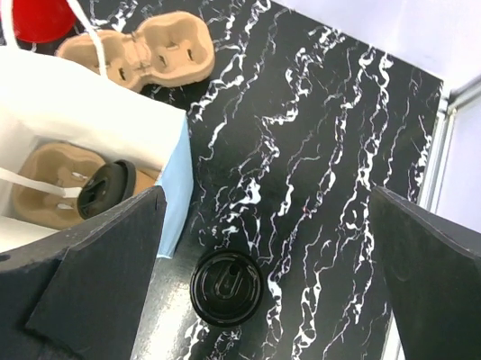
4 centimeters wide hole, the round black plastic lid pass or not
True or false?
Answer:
false
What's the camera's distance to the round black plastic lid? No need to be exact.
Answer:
43 centimeters
